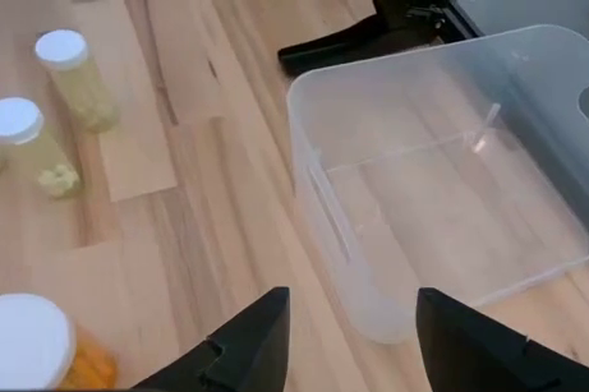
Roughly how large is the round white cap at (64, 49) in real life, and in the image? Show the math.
Real span ≈ 2.8 cm
Edges: (35, 49), (87, 49)
Span in the image = 87 − 35 = 52 px
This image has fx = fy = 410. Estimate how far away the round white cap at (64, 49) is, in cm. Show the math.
Depth = focal length × real span ÷ span in the image = 410 × 2.8 ÷ 52 = 22.1 cm
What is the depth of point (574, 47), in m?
0.25
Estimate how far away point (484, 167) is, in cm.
29.9
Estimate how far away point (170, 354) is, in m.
0.22
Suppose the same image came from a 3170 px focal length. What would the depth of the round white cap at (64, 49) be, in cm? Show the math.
Depth = focal length × real span ÷ span in the image = 3170 × 2.8 ÷ 52 = 170.7 cm
